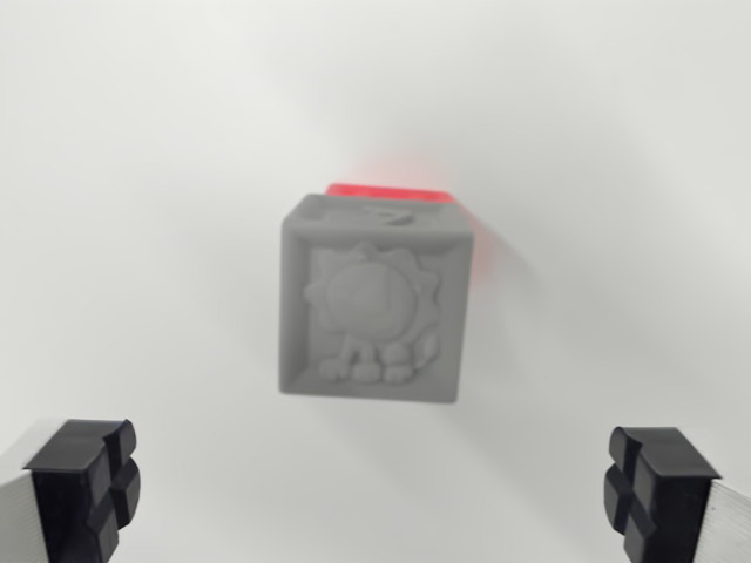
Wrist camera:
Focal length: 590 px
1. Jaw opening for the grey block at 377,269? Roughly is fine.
The grey block at 377,269: about 5 centimeters.
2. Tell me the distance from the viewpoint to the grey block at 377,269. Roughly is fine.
I'd estimate 17 centimeters.
